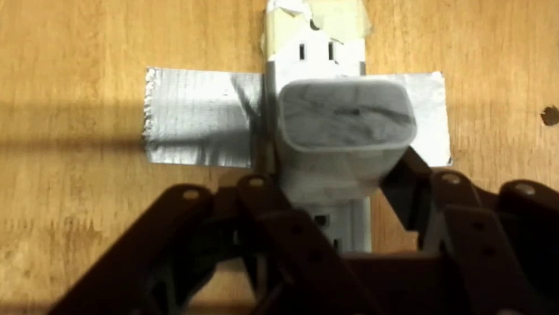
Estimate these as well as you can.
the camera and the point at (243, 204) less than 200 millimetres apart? yes
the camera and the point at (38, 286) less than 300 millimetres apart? yes
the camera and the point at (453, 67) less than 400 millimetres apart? yes
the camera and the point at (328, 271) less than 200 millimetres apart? yes
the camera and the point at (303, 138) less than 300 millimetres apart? yes
